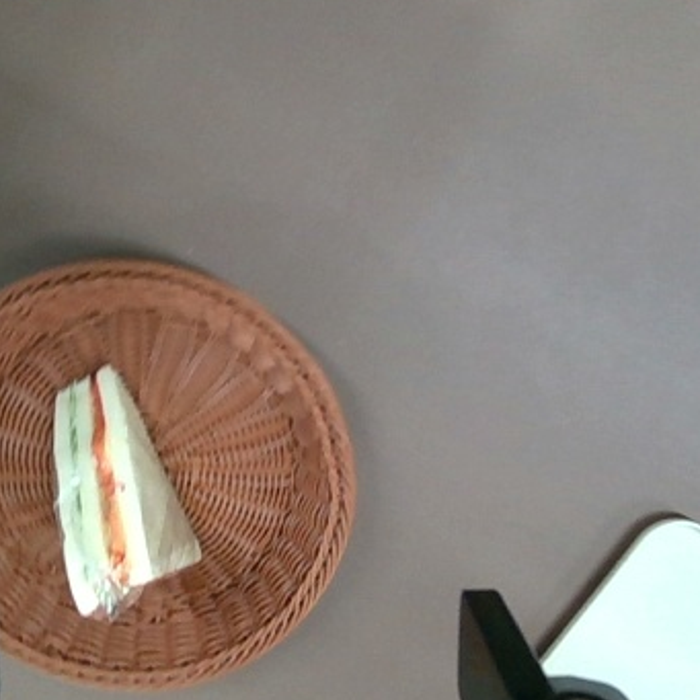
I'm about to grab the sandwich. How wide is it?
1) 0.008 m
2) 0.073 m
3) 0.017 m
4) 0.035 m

2)

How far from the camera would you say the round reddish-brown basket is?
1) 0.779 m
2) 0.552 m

2)

